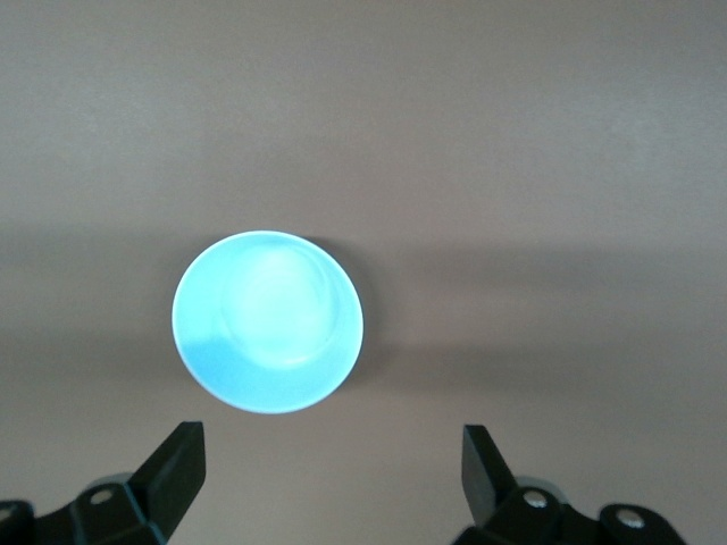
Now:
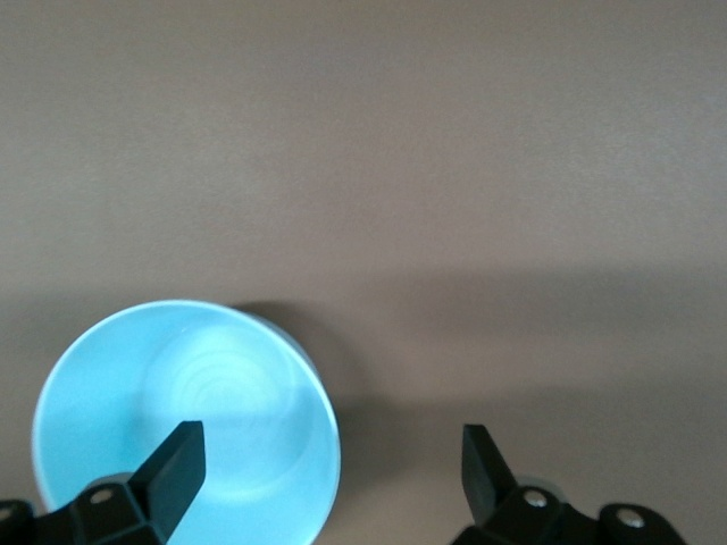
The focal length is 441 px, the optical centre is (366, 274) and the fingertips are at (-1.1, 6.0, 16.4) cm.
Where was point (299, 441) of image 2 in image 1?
[330, 327]
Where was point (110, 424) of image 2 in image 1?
[208, 318]
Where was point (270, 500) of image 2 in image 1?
[309, 364]
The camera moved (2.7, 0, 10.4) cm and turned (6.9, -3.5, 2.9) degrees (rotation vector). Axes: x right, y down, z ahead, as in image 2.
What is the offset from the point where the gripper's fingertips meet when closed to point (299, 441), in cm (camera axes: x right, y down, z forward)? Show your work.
Match in image 1: (330, 327)
Lens distortion: small
Without the rotation = (330, 327) rotated by (-6.9, 3.5, -2.9) degrees = (361, 383)
Parallax in x = 361 - 299 = 62 px
Pixels from centre = 361 - 366 = -5 px
Depth = (focal length · move right - pixels from centre · move ahead) / parallax = (441 · 2.7 - (-5) · 10.4) / 62 = (1190.7 - (-52)) / 62 = 1242.7 / 62 = 20.0 cm
Right of the camera = (x - centre x) · depth / focal length = (299 - 366) · 20.0 / 441 = -3.0 cm
Down from the camera = (y - centre y) · depth / focal length = (441 - 274) · 20.0 / 441 = 7.6 cm
From the fingertips = (right, down, depth) - fingertips = (-3.0, 7.6, 20.0) - (-1.1, 6.0, 16.4) = (-1.9, 1.6, 3.6) cm
Between the fingers? no
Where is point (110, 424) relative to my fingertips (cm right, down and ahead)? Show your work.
Match in image 1: (208, 318)
Lens distortion: small
Without the rotation = (208, 318) rotated by (-6.9, 3.5, -2.9) degrees = (239, 378)
Parallax in x = 239 - 110 = 129 px
Pixels from centre = 239 - 366 = -127 px
Depth = (focal length · move right - pixels from centre · move ahead) / parallax = (441 · 2.7 - (-127) · 10.4) / 129 = (1190.7 - (-1320.8)) / 129 = 2511.5 / 129 = 19.5 cm
Right of the camera = (x - centre x) · depth / focal length = (110 - 366) · 19.5 / 441 = -11.3 cm
Down from the camera = (y - centre y) · depth / focal length = (424 - 274) · 19.5 / 441 = 6.6 cm
From the fingertips = (right, down, depth) - fingertips = (-11.3, 6.6, 19.5) - (-1.1, 6.0, 16.4) = (-10.2, 0.6, 3.1) cm
Between the fingers? no
